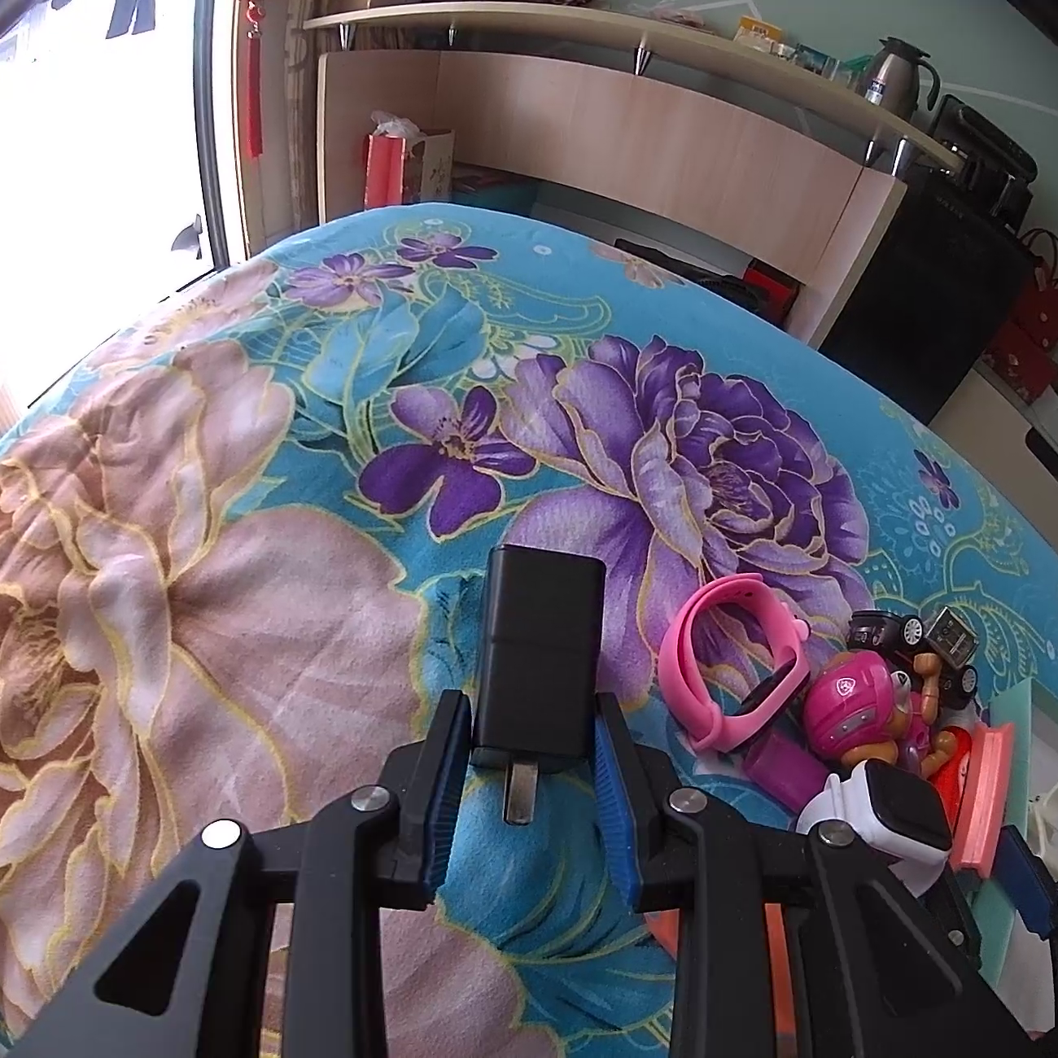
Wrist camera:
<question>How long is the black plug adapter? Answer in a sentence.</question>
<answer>It measures roughly 7.0cm.</answer>
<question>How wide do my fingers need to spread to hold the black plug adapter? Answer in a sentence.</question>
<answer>I'd put it at 2.8cm.</answer>
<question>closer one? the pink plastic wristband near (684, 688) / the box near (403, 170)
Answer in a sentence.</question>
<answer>That's the pink plastic wristband.</answer>
